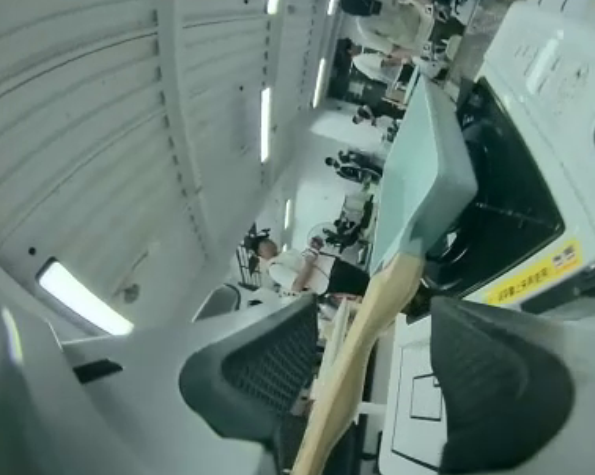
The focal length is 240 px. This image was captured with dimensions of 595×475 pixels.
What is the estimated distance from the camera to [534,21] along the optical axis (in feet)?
0.269

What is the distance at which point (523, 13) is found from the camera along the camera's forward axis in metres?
0.096

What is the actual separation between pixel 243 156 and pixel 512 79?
13.916ft

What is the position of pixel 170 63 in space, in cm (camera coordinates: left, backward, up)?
(120.9, -170.0, 140.1)

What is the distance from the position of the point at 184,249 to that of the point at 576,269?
3.785 metres

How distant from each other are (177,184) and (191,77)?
121.7cm

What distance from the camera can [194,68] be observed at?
2.138 meters

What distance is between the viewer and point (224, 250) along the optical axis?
14.121 ft

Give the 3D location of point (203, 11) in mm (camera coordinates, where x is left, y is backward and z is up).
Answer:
(1130, -1753, 2143)

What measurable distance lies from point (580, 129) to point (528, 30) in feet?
0.477

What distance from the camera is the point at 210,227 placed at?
11.551 ft

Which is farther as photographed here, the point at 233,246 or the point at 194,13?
the point at 233,246

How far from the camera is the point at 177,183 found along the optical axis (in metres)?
2.772

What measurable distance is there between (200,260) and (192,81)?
265.7 cm

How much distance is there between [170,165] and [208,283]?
82.19 inches

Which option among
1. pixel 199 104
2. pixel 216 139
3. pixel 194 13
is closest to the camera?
pixel 194 13

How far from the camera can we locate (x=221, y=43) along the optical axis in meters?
2.244

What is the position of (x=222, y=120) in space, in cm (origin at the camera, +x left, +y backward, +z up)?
(110.3, -307.0, 154.7)

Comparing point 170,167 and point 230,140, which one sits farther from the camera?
point 230,140

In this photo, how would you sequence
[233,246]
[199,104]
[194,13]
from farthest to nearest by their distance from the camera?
[233,246], [199,104], [194,13]

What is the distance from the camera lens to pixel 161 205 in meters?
2.673

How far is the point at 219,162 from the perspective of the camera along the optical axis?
344.7 cm

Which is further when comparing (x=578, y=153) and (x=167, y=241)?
(x=167, y=241)
